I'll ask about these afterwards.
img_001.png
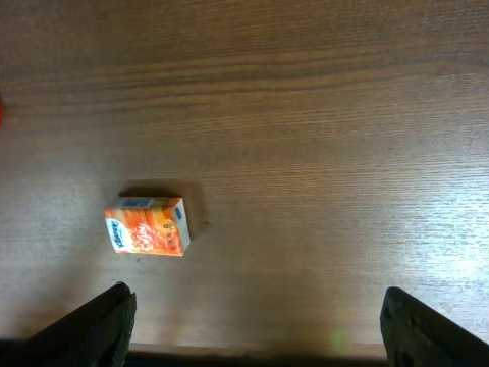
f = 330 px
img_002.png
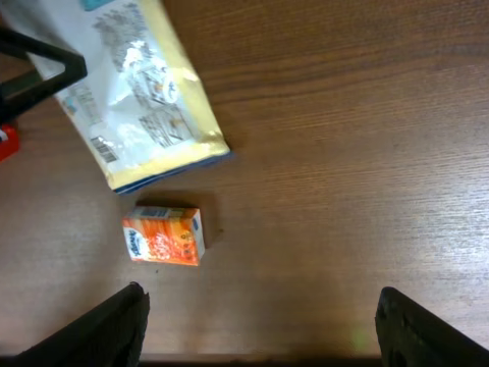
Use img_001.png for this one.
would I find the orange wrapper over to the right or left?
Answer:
Left
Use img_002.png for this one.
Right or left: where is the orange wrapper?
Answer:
Left
